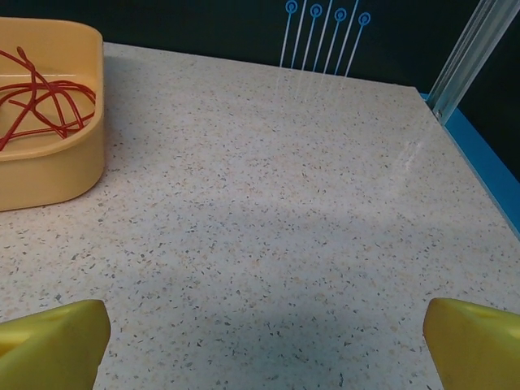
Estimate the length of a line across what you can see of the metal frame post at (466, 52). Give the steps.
Actual size ≈ 5.1 cm
Endpoints: (455, 45), (483, 64)
Size in pixels = √((483 − 455)² + (64 − 45)²) = 34 px
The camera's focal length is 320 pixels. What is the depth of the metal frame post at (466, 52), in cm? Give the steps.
Depth = focal length × actual size / size in pixels = 320 × 5.1 / 34 = 48.0 cm
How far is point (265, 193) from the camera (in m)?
0.30
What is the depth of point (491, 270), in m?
0.28
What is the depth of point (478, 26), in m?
0.45
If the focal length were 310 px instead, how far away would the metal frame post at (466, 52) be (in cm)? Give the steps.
Depth = focal length × actual size / size in pixels = 310 × 5.1 / 34 = 46.5 cm
